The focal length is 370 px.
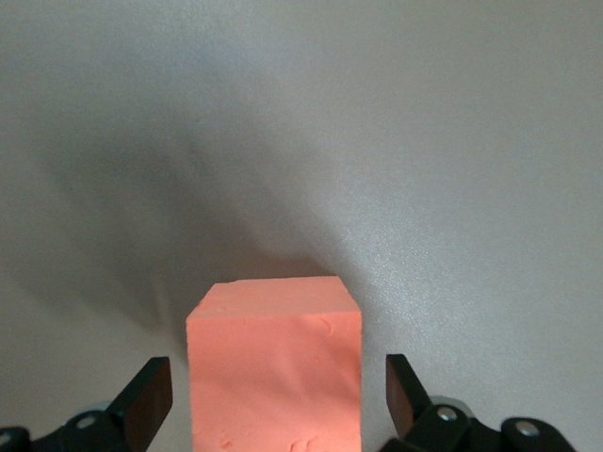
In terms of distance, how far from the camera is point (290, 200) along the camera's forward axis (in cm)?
18.0

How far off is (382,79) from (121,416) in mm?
174

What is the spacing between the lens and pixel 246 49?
17.3 cm

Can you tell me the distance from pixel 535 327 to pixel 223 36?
0.22 meters

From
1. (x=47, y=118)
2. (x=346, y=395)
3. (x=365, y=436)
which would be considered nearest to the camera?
(x=346, y=395)

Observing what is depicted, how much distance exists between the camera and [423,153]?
180 millimetres

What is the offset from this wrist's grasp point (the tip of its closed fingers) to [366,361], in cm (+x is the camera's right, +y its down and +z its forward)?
(4.4, 1.0, 2.5)

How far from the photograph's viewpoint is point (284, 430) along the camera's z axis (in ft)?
0.41

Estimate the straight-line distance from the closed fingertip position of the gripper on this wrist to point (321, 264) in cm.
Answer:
5.0

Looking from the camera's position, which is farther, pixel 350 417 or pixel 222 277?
pixel 222 277

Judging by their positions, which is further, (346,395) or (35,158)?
(35,158)

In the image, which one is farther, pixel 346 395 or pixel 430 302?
pixel 430 302

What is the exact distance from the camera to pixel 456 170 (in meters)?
0.18

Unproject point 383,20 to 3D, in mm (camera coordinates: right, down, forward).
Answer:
(38, -100, 174)

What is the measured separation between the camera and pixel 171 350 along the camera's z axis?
18.3 cm

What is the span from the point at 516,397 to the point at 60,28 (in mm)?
294

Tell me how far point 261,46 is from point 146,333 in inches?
5.97

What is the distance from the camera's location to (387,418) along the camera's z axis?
0.630ft

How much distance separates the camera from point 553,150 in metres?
0.18

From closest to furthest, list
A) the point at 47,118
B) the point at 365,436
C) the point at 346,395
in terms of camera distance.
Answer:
1. the point at 346,395
2. the point at 47,118
3. the point at 365,436

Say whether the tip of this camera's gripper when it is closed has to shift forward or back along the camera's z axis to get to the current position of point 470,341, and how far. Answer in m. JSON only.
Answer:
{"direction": "forward", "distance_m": 0.026}

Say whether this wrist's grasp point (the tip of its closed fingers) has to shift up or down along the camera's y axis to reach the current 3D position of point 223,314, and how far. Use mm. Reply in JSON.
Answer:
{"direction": "up", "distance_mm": 30}

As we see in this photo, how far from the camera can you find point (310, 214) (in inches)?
7.11

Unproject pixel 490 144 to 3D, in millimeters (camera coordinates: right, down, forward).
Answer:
(93, -42, 181)

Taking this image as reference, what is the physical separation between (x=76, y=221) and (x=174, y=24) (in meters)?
0.11

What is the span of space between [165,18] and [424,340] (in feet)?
0.67

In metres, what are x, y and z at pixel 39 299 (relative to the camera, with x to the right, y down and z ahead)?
(-0.131, 0.036, 0.178)
